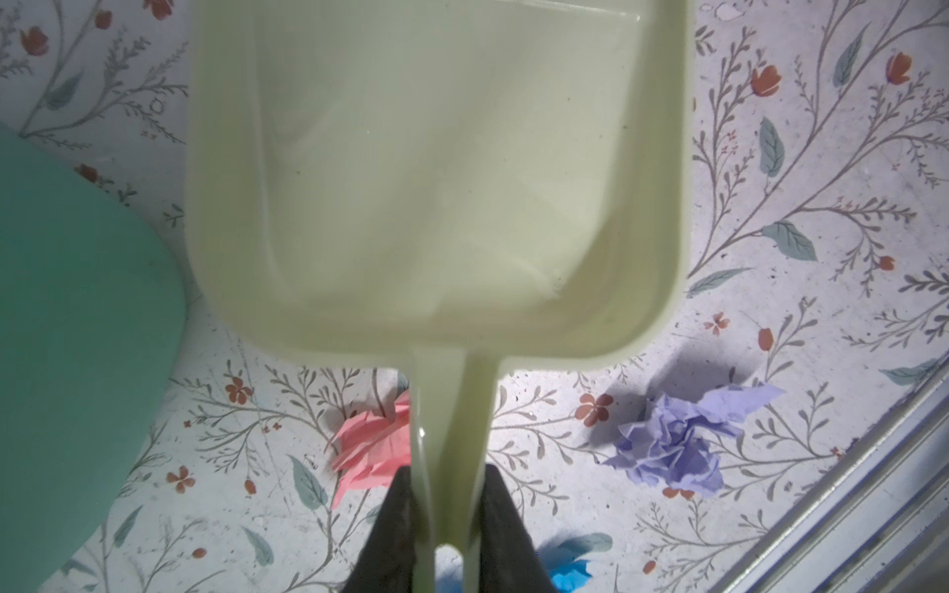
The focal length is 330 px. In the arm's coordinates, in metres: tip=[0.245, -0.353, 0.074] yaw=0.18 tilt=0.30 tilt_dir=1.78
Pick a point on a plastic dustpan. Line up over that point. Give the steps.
Plastic dustpan: at (440, 171)
Where the gripper would land: (443, 486)
Offset right in the picture ~ 0.000 m
Offset up in the picture ~ 0.084 m
Picture right, in the arm's axes = (cos(yaw), sin(yaw)) = (cos(0.18), sin(0.18)) = (0.984, 0.179)
Picture up, in the arm's axes = (-sin(yaw), cos(yaw)) = (-0.179, 0.984)
Move = offset right * picture right + offset up * picture up = 0.000 * (0.984, 0.179) + 0.084 * (-0.179, 0.984) = (-0.015, 0.083) m
Goal = tip + move = (0.245, -0.353) + (-0.015, 0.083) = (0.230, -0.270) m
Length of the move = sqrt((-0.015)**2 + 0.083**2) = 0.084 m
Lined up already (within 0.02 m)? 0.084 >= 0.02, so no
